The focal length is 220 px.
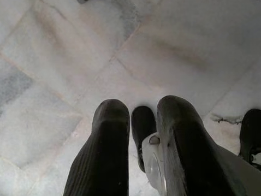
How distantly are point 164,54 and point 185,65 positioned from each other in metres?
0.070

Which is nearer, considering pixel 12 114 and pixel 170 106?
pixel 170 106

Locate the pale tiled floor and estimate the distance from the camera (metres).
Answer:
(33, 50), 0.644 metres

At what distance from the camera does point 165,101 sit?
93 mm

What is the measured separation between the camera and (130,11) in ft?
2.093

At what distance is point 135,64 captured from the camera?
2.127 feet

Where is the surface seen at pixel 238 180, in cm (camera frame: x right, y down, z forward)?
(3.1, 2.4, 6.4)

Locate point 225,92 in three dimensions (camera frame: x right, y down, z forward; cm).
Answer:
(27.4, -1.6, 64.6)

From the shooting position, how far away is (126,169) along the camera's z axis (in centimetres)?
6.5

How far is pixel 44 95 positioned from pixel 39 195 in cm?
29.8

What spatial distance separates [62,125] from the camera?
2.135 feet

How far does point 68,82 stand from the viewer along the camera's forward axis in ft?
2.127

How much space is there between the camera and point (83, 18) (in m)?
0.642

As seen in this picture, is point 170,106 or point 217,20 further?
point 217,20

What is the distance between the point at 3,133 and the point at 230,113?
67.1 cm

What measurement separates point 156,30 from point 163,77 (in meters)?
0.138

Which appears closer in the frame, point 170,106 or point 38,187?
point 170,106

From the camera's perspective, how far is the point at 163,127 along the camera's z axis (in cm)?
8.6
